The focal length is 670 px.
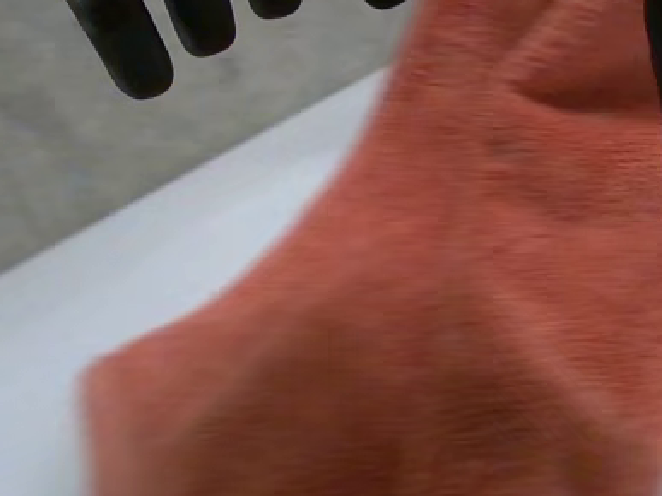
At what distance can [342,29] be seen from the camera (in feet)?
2.371

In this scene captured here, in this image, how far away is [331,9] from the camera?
0.710 metres

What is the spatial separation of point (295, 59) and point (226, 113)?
0.100 metres

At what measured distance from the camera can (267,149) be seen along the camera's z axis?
59.2 centimetres

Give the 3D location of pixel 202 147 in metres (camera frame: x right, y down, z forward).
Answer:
(-0.119, -0.094, 0.636)

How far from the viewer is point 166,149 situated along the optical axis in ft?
2.020

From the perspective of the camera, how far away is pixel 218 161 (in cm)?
62.1

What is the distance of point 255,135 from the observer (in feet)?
2.182

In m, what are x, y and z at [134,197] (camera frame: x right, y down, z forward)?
(-0.171, -0.045, 0.601)

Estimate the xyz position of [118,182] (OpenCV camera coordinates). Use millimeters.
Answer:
(-182, -58, 593)

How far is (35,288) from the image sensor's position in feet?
1.516

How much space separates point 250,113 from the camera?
664 millimetres

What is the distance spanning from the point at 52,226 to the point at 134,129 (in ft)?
0.351

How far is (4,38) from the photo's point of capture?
0.526m

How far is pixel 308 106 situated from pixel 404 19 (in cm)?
18.1
